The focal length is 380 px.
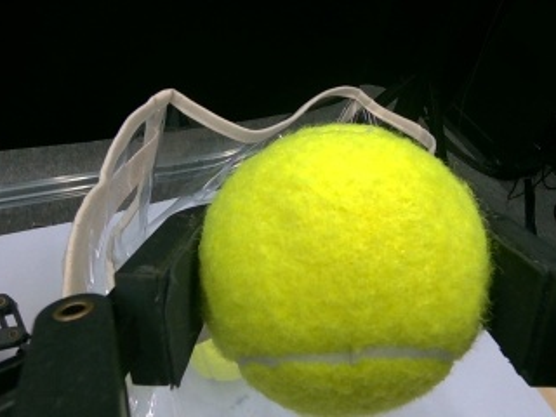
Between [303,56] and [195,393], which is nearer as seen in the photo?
[195,393]

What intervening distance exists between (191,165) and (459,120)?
1.124 metres

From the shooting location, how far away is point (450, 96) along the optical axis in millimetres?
1444

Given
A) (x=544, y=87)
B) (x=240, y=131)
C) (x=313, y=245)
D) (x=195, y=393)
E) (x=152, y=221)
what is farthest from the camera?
(x=544, y=87)

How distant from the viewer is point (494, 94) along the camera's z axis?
138.9 cm

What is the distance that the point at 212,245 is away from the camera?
0.261ft

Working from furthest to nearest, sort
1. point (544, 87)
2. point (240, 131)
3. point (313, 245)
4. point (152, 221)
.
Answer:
1. point (544, 87)
2. point (152, 221)
3. point (240, 131)
4. point (313, 245)

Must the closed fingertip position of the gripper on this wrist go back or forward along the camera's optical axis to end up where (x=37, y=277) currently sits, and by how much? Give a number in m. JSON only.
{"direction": "forward", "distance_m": 0.255}

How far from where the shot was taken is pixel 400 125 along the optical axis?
35.5cm

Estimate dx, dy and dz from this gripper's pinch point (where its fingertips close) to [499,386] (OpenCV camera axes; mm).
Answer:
(193, 162, 231)

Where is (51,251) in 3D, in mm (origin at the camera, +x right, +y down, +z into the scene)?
(-222, 42, 384)

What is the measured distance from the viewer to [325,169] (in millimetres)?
71

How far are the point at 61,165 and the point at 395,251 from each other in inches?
55.78

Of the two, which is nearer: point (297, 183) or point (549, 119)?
point (297, 183)

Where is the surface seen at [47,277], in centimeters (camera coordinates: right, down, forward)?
(-21.5, 6.4, 36.7)

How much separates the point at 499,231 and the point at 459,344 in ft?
0.093

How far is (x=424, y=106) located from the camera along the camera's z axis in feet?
4.747

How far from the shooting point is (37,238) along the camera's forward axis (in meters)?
0.390

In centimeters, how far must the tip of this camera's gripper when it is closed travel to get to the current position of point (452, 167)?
159.9

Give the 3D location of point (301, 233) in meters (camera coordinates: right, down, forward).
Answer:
(0.004, 0.005, 0.068)

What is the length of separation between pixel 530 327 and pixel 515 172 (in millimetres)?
1710

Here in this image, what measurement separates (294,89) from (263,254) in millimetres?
1403

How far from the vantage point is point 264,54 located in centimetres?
125.3

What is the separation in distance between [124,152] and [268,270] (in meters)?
0.191

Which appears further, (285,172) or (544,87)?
(544,87)

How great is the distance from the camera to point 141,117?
236 mm

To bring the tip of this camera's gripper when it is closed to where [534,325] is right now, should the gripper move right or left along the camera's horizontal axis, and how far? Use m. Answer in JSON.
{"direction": "right", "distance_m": 0.033}
